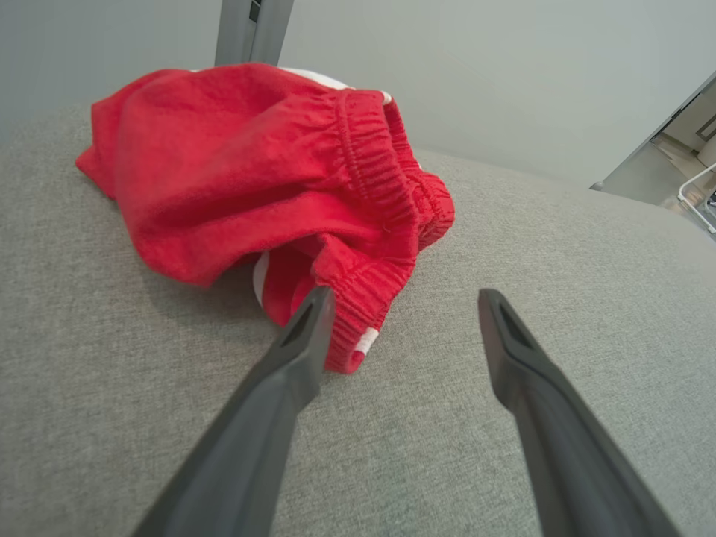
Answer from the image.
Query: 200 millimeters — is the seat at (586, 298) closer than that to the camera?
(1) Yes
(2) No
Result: (2)
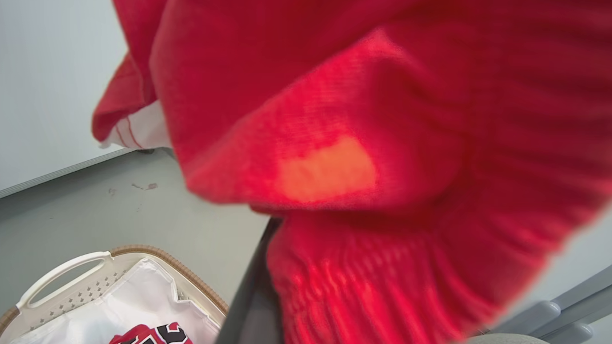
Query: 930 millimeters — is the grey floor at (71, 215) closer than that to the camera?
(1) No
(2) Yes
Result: (2)
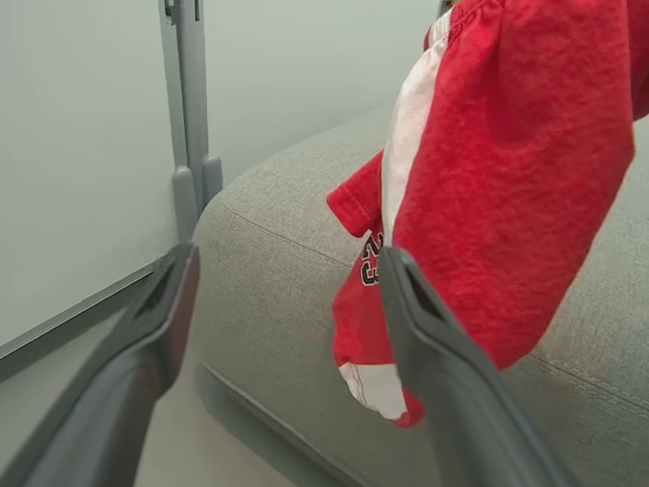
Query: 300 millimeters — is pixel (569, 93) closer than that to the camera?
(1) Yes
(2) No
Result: (1)
